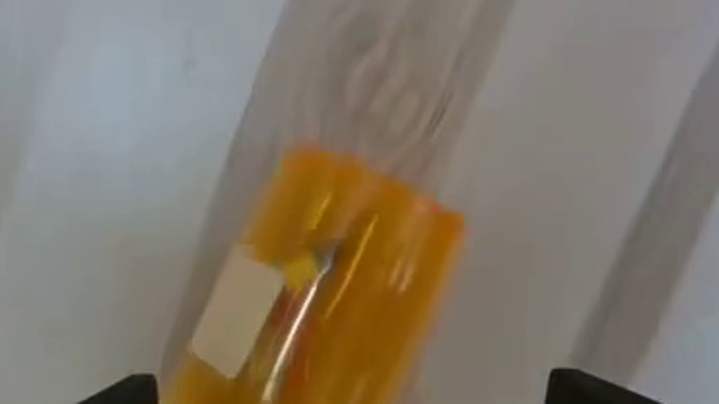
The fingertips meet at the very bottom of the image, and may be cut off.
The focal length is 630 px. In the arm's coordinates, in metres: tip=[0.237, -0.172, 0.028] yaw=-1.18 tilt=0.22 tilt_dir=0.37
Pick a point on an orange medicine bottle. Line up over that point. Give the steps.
Orange medicine bottle: pixel (315, 352)
Going straight down, the gripper lands at: (342, 374)
Offset right in the image ≈ -0.006 m
Offset up in the image ≈ 0.005 m
Image right, in the arm's axes = (cos(yaw), sin(yaw)) = (cos(-1.18), sin(-1.18)) = (0.381, -0.925)
Image up, in the arm's axes = (-sin(yaw), cos(yaw)) = (0.925, 0.381)
Move = offset right × image right + offset up × image up = -0.006 × (0.381, -0.925) + 0.005 × (0.925, 0.381) = (0.002, 0.007) m
Goal = tip + move = (0.237, -0.172) + (0.002, 0.007) = (0.239, -0.165) m
Length of the move = √(0.002² + 0.007²) = 0.007 m
Already lined up (within 0.02 m)? 0.007 < 0.02, so yes
